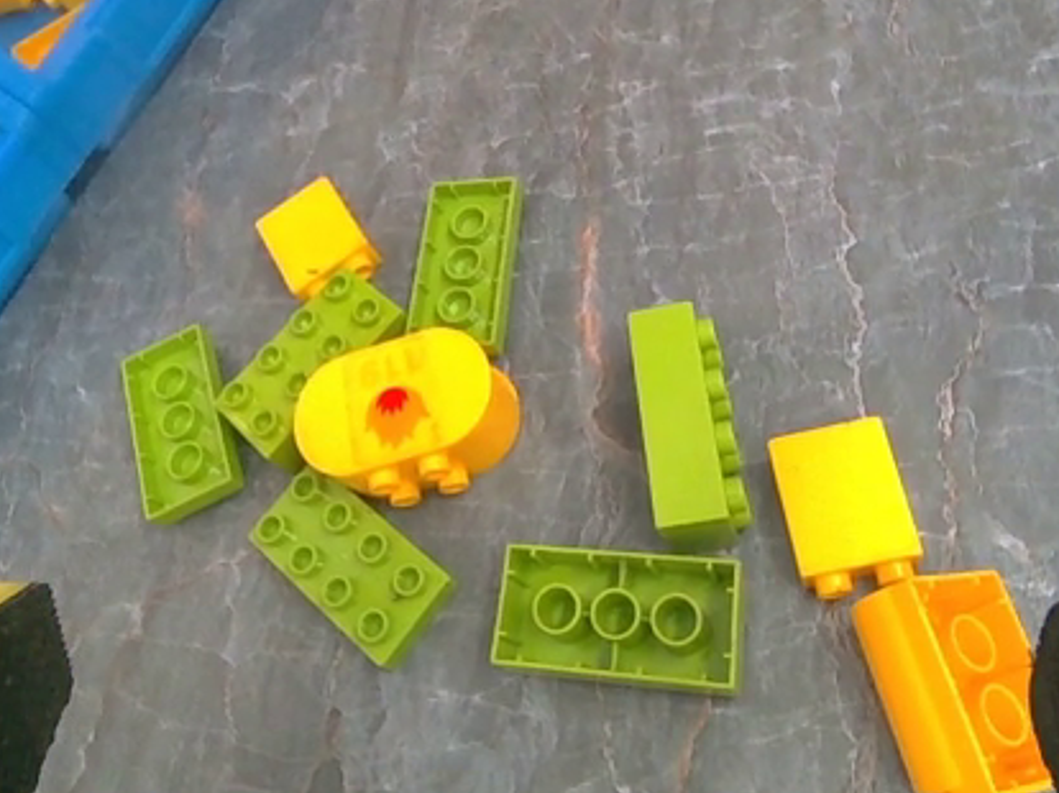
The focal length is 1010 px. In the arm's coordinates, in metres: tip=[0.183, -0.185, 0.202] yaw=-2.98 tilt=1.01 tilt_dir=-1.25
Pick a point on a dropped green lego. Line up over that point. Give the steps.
Dropped green lego: at (326, 538)
Going straight down, the gripper lands at: (747, 777)
Gap right in the image ≈ -0.120 m
Gap up in the image ≈ 0.067 m
Image right, in the arm's axes = (cos(yaw), sin(yaw)) = (cos(-2.98), sin(-2.98)) = (-0.987, -0.161)
Image up, in the arm's axes = (-sin(yaw), cos(yaw)) = (0.161, -0.987)
Move = gap right × image right + gap up × image up = -0.120 × (-0.987, -0.161) + 0.067 × (0.161, -0.987) = (0.129, -0.047) m
Target = tip + move = (0.183, -0.185) + (0.129, -0.047) = (0.312, -0.232) m
Distance to move = √(0.129² + (-0.047)²) = 0.137 m
Lined up to begin with (within 0.02 m)? 0.137 ≥ 0.02, so no
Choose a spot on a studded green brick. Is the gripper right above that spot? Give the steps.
Studded green brick: at (349, 315)
Going straight down, the gripper lands at: (747, 777)
Gap right in the image ≈ -0.114 m
Gap up in the image ≈ 0.137 m
Image right, in the arm's axes = (cos(yaw), sin(yaw)) = (cos(-2.98), sin(-2.98)) = (-0.987, -0.161)
Image up, in the arm's axes = (-sin(yaw), cos(yaw)) = (0.161, -0.987)
Move = gap right × image right + gap up × image up = -0.114 × (-0.987, -0.161) + 0.137 × (0.161, -0.987) = (0.135, -0.117) m
Target = tip + move = (0.183, -0.185) + (0.135, -0.117) = (0.318, -0.302) m
Distance to move = √(0.135² + (-0.117)²) = 0.179 m
Lined up (within 0.02 m)? 0.179 ≥ 0.02, so no
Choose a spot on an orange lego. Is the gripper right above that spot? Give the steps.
Orange lego: at (945, 640)
Going straight down, the gripper lands at: (747, 777)
Gap right in the image ≈ 0.051 m
Gap up in the image ≈ 0.025 m
Image right, in the arm's axes = (cos(yaw), sin(yaw)) = (cos(-2.98), sin(-2.98)) = (-0.987, -0.161)
Image up, in the arm's axes = (-sin(yaw), cos(yaw)) = (0.161, -0.987)
Move = gap right × image right + gap up × image up = 0.051 × (-0.987, -0.161) + 0.025 × (0.161, -0.987) = (-0.046, -0.033) m
Target = tip + move = (0.183, -0.185) + (-0.046, -0.033) = (0.137, -0.218) m
Distance to move = √((-0.046)² + (-0.033)²) = 0.057 m
Lined up (within 0.02 m)? 0.057 ≥ 0.02, so no
